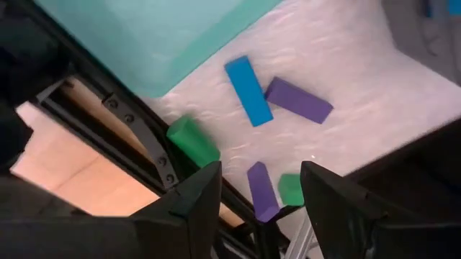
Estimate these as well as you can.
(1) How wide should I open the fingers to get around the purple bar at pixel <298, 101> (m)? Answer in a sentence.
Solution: For the purple bar at pixel <298, 101>, the width is 0.026 m.
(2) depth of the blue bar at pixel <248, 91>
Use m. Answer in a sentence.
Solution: From where the picture was taken, the blue bar at pixel <248, 91> is about 0.239 m away.
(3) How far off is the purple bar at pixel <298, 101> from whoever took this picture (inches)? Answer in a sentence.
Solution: The purple bar at pixel <298, 101> has a depth from the camera of 10.0 in.
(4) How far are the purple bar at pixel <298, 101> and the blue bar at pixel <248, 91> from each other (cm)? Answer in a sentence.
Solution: The purple bar at pixel <298, 101> and the blue bar at pixel <248, 91> are 5.8 cm apart.
